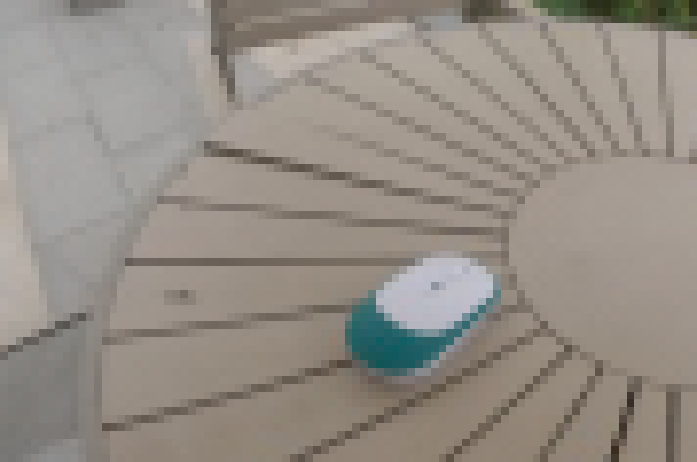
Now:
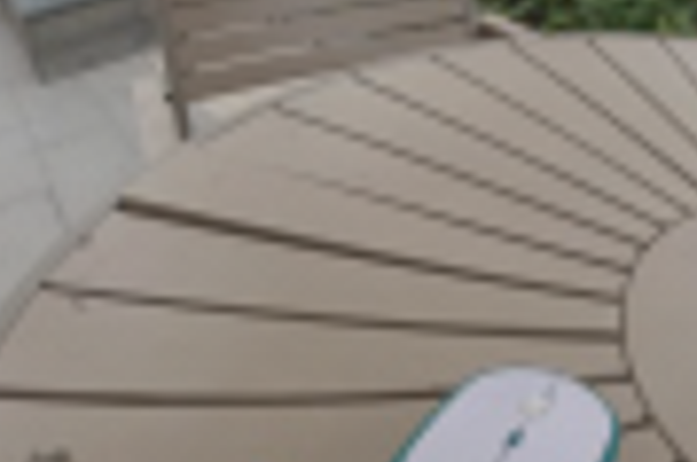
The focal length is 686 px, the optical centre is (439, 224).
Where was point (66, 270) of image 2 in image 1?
[172, 190]
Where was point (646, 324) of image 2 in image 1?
[523, 233]
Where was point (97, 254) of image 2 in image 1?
[192, 180]
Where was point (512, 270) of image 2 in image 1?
[448, 195]
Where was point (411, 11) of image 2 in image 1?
out of view
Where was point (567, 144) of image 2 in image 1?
[502, 112]
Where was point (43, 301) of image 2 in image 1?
[160, 209]
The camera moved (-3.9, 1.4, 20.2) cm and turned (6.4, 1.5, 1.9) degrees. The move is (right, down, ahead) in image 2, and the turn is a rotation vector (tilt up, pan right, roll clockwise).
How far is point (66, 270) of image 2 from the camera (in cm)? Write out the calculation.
In image 1: (172, 190)
Lens distortion: too large to triangulate
Depth ≈ 30.0 cm
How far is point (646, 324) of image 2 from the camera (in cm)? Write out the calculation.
In image 1: (523, 233)
Lens distortion: too large to triangulate
Depth ≈ 27.3 cm
